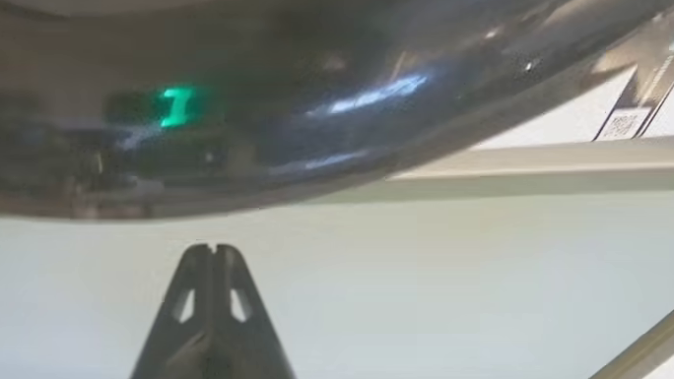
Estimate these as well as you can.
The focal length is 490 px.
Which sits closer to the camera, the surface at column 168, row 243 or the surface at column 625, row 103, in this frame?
the surface at column 625, row 103
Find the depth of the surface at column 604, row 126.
29.2 centimetres
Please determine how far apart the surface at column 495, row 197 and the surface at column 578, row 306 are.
18.9 centimetres
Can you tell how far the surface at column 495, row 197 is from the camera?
33.3 centimetres
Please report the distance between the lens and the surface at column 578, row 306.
45.9 centimetres
